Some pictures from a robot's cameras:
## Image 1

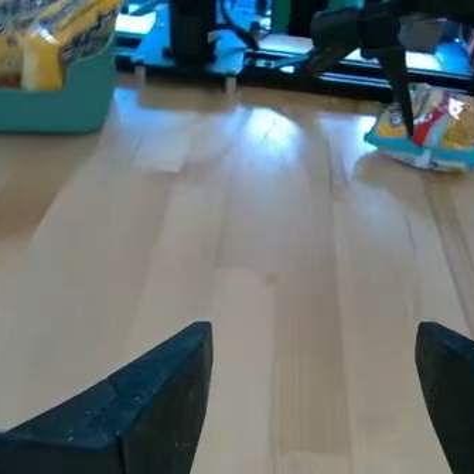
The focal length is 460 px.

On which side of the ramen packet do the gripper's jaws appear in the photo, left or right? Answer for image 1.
left
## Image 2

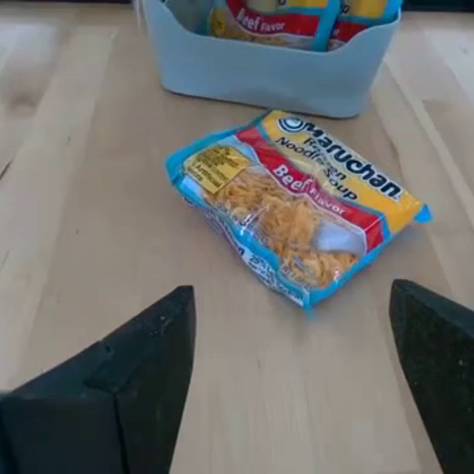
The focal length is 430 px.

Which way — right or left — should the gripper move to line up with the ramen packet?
right
